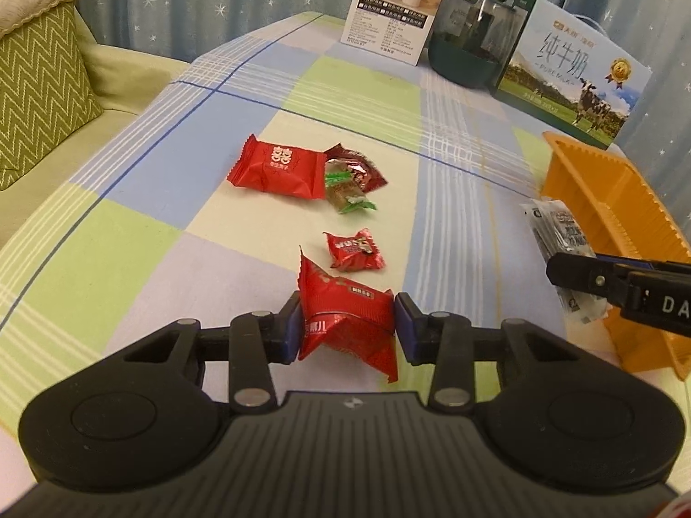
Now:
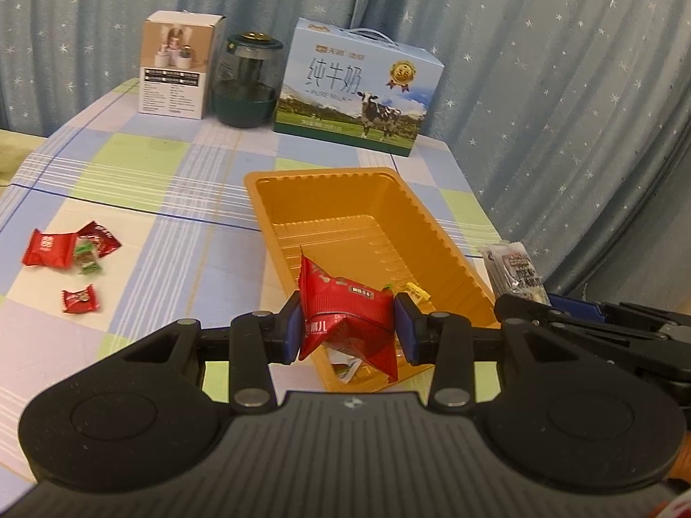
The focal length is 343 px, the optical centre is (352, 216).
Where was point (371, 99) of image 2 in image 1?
[590, 89]
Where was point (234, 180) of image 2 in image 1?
[488, 138]
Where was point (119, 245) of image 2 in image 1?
[384, 182]
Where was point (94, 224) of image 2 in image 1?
[341, 148]
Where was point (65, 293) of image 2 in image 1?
[329, 237]
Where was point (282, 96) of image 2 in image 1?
[511, 63]
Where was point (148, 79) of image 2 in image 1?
[362, 7]
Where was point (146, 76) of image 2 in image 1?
[361, 3]
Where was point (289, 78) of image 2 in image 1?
[522, 46]
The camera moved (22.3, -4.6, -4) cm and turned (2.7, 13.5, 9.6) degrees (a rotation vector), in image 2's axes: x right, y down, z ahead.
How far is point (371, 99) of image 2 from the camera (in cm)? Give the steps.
In image 1: (590, 89)
Lens distortion: too large to triangulate
Depth by eye ≈ 59.5 cm
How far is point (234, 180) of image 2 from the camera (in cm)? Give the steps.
In image 1: (488, 138)
Lens distortion: too large to triangulate
Depth by eye ≈ 47.2 cm
